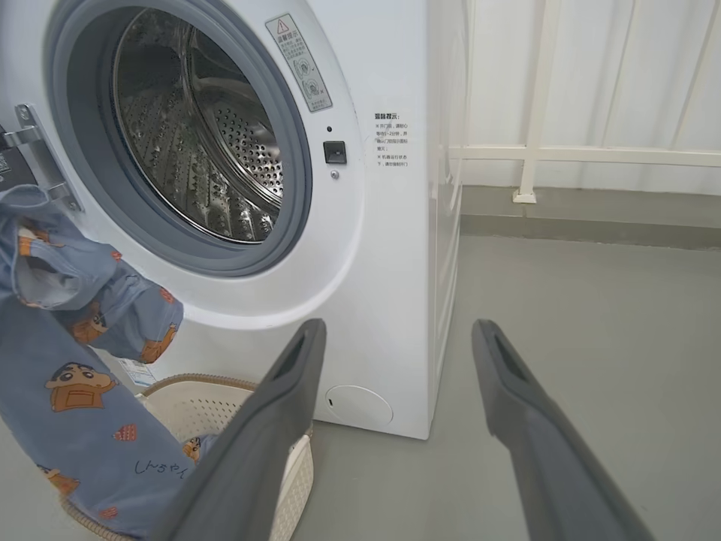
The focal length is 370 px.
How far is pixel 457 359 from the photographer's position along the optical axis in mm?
710

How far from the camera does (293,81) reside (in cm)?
33.3

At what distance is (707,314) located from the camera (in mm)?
729

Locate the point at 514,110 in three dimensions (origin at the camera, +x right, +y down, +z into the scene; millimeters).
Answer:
(443, -460, 1042)

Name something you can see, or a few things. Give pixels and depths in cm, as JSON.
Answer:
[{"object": "clothes", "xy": [57, 338], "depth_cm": 29.5}, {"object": "white railing", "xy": [582, 153], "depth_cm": 100.4}]

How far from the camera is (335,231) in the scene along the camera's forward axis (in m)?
0.41

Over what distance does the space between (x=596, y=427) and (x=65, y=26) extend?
0.85 meters

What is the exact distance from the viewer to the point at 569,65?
0.95 meters

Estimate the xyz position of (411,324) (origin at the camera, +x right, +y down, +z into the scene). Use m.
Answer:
(0.058, 0.062, 0.427)

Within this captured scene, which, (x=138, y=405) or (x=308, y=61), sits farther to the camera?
(x=138, y=405)

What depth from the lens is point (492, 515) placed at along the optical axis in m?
0.48

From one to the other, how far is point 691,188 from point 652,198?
5.25 inches

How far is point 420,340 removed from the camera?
0.44 meters

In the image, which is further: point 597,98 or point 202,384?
point 597,98

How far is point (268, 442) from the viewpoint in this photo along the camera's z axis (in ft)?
0.23

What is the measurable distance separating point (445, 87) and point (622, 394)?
0.59 meters

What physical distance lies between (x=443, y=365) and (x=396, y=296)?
1.134 ft

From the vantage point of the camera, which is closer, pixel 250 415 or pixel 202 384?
pixel 250 415
